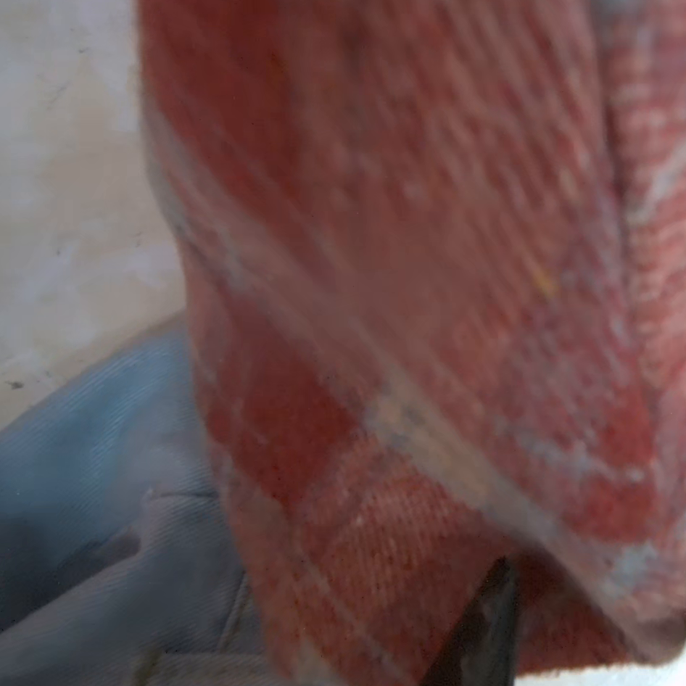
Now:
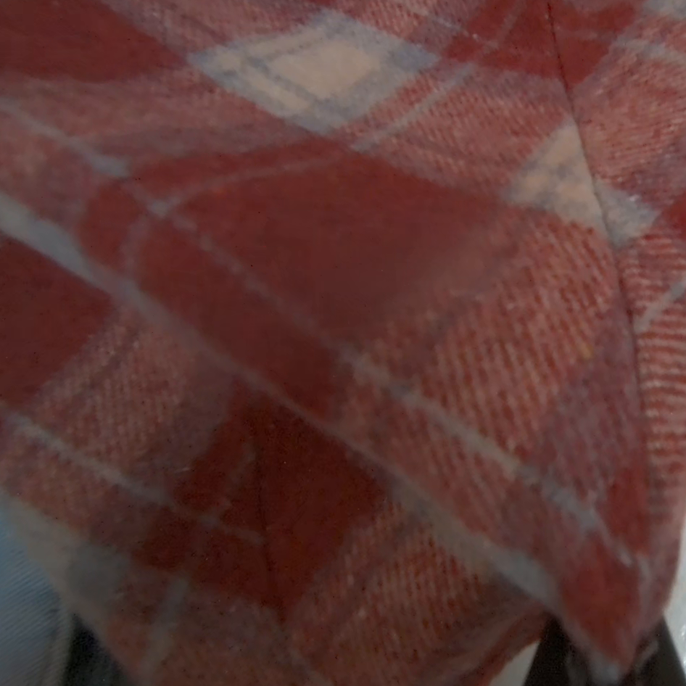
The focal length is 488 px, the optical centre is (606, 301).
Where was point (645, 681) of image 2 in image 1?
on the gripper
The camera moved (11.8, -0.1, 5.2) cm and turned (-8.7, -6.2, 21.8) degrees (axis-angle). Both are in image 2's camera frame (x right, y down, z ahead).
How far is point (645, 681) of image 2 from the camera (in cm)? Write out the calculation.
Same point in image 1: it moves with the camera, so can't triangulate
Depth ≈ 6.5 cm
